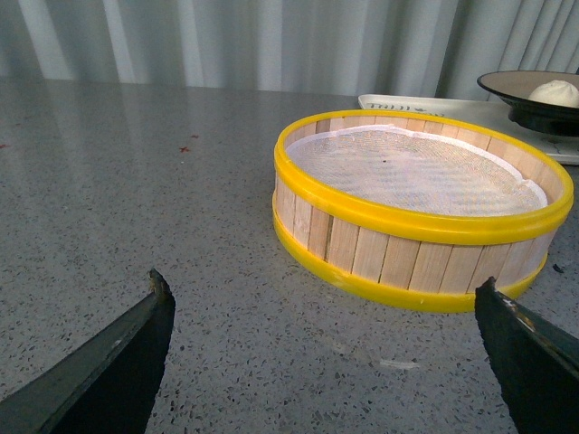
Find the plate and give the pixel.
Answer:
(520, 89)

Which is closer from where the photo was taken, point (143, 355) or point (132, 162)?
point (143, 355)

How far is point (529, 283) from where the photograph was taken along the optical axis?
235mm

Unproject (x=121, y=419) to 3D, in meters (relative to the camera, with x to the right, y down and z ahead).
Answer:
(-0.035, 0.041, 0.074)

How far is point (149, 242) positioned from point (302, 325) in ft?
0.45

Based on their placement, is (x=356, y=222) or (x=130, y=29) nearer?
(x=356, y=222)

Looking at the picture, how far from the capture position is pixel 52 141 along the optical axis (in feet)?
1.46

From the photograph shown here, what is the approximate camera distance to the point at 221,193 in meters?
0.34

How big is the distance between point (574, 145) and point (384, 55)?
359 mm

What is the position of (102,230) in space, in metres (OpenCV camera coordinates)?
(-0.147, 0.006, 0.283)

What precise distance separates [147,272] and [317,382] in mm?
134

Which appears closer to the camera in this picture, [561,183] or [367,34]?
[561,183]

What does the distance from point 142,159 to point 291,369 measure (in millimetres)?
315

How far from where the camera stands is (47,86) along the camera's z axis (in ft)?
2.31

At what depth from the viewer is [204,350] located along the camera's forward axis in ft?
0.62

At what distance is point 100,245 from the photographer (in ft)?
0.87

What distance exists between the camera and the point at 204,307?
216 millimetres

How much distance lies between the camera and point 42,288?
0.22m
